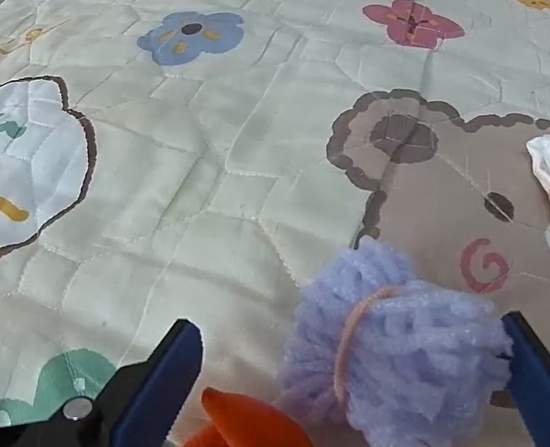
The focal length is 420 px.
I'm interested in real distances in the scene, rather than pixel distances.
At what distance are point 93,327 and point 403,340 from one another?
12.0 centimetres

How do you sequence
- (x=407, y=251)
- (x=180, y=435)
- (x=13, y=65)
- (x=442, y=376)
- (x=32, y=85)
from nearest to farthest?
(x=442, y=376)
(x=180, y=435)
(x=407, y=251)
(x=32, y=85)
(x=13, y=65)

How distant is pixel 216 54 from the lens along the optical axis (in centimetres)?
26.3

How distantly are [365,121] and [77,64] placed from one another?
8.28 inches

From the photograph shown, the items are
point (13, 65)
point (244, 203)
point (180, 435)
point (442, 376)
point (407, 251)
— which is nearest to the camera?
point (442, 376)

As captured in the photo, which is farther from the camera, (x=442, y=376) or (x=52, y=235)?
(x=52, y=235)

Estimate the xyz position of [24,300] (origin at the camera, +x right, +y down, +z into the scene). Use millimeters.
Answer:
(-113, 34, 159)

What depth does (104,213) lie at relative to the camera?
187 mm

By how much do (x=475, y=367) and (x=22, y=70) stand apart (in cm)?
34.7

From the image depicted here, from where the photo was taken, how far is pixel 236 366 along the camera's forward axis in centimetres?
14.2

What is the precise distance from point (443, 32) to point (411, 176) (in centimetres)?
18.0

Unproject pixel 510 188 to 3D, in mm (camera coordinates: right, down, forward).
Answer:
(116, -17, 183)

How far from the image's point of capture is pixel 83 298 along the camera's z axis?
161 mm

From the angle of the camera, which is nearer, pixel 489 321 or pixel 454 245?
pixel 489 321

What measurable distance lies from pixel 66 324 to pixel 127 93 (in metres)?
0.147

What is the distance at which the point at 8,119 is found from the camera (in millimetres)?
229

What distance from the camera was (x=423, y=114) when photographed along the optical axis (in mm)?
221

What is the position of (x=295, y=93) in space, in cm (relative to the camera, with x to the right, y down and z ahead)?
(1.0, -7.5, 23.3)

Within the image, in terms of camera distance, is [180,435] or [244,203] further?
[244,203]

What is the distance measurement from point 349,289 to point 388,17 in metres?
0.272

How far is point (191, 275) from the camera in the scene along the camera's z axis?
165 mm

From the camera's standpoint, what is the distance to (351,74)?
24.5 centimetres

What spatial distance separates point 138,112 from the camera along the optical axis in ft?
0.744
